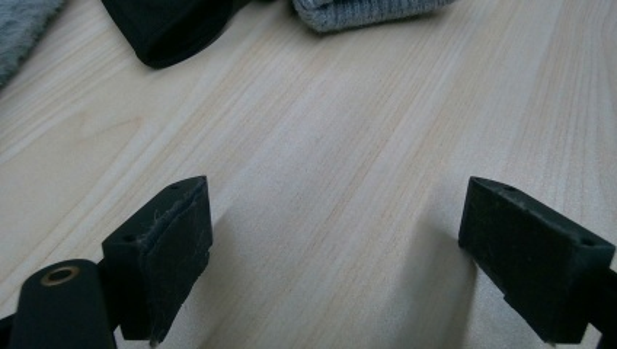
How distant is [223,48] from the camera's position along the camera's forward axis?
144 millimetres

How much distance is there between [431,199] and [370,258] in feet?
0.101

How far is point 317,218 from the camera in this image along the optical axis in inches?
4.22

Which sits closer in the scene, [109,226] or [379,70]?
[109,226]

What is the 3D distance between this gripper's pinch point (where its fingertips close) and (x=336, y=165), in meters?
0.011

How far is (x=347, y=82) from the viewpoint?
13.5 cm

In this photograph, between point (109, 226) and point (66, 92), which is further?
point (66, 92)

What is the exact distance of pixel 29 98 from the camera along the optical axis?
0.130 metres

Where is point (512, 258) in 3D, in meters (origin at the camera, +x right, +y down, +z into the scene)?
(0.046, 0.019, 0.071)

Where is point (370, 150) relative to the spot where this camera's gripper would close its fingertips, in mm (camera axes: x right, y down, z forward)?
(14, -17, 6)

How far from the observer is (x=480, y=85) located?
0.135 m

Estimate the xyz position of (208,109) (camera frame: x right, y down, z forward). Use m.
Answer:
(-0.040, -0.026, 0.128)

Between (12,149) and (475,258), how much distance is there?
0.165 meters

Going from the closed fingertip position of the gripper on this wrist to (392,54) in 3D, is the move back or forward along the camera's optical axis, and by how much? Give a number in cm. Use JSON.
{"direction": "forward", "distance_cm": 3.0}

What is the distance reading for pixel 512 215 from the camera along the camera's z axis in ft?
0.229

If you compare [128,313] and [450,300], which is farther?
[450,300]

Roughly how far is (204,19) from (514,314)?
15.8 centimetres

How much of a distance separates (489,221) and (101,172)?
0.126 metres

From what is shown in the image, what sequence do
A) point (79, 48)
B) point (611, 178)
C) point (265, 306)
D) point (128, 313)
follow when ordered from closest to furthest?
point (128, 313) → point (265, 306) → point (611, 178) → point (79, 48)

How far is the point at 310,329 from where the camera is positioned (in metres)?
0.092

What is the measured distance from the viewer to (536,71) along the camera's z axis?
139 mm

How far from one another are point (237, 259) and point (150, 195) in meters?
0.040

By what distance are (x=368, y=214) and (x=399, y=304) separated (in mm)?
30

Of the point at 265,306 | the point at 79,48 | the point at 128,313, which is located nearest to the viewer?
the point at 128,313

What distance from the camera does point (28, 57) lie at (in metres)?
0.141

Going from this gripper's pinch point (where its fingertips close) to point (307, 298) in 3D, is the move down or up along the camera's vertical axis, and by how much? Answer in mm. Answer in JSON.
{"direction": "down", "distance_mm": 30}

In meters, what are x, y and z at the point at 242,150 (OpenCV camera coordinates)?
(-0.025, -0.009, 0.119)
